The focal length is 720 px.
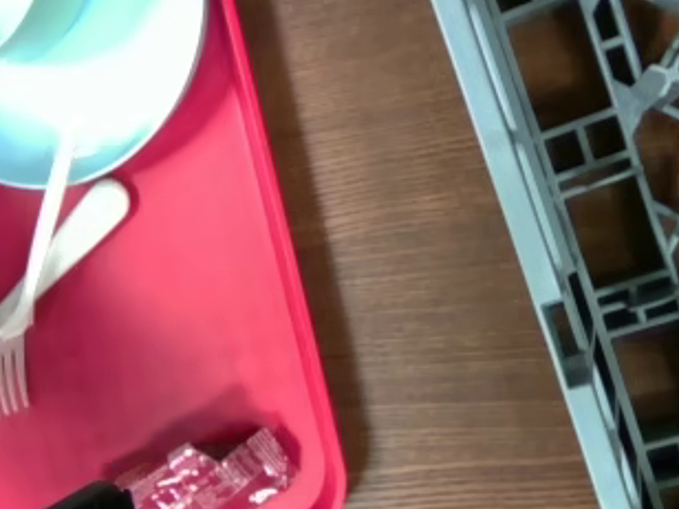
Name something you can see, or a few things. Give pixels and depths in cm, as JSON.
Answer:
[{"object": "rack", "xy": [624, 305], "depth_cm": 29.3}]

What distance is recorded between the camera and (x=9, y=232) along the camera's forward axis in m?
0.41

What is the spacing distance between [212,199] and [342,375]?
4.28 inches

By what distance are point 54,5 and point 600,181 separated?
253 mm

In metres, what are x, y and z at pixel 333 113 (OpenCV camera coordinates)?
(-0.002, -0.067, 0.341)

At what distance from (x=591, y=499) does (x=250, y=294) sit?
0.633 feet

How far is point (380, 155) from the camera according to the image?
33.6cm

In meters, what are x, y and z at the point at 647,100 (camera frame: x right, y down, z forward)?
(0.122, -0.061, 0.271)

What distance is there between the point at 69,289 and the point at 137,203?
0.06 meters

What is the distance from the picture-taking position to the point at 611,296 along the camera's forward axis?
29.6 centimetres

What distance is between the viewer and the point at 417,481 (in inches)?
13.87

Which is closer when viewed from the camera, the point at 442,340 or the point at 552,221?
the point at 552,221

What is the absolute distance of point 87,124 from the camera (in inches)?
14.79

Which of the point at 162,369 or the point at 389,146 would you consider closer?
the point at 389,146

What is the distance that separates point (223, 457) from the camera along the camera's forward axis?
381mm

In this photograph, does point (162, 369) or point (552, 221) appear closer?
point (552, 221)

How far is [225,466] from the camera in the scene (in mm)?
363

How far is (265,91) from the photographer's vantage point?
350 millimetres
